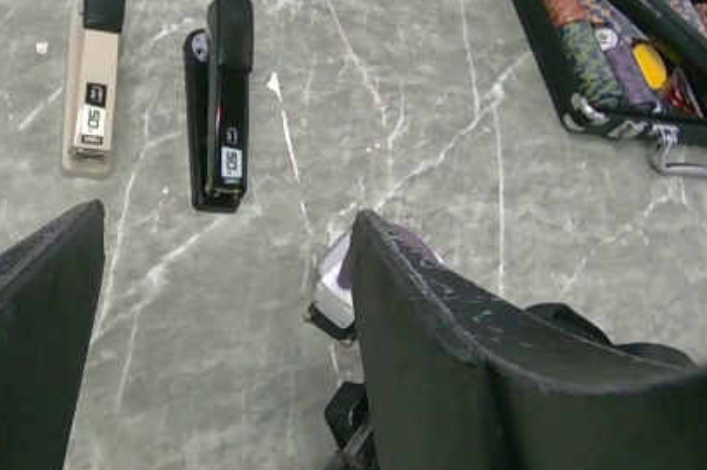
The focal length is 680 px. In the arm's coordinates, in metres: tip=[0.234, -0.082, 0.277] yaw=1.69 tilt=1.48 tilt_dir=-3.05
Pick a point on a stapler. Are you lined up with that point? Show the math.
Stapler: pixel (101, 18)
Going straight down, the gripper lands at: (55, 434)
Error right in the image ~ -0.022 m, after correcting for the viewing angle (in raw pixels, the point is right of the landing spot)
Error up in the image ~ 0.239 m
Image right, in the arm's axes = (cos(yaw), sin(yaw)) = (cos(1.69), sin(1.69)) = (-0.119, 0.993)
Image up, in the arm's axes = (-sin(yaw), cos(yaw)) = (-0.993, -0.119)
Move = error right * image right + error up * image up = -0.022 * (-0.119, 0.993) + 0.239 * (-0.993, -0.119) = (-0.235, -0.050) m
New position = tip + move = (0.234, -0.082) + (-0.235, -0.050) = (-0.001, -0.132) m
Distance to move = sqrt((-0.235)**2 + (-0.050)**2) = 0.240 m
Lined up (within 0.02 m)? 0.240 >= 0.02, so no
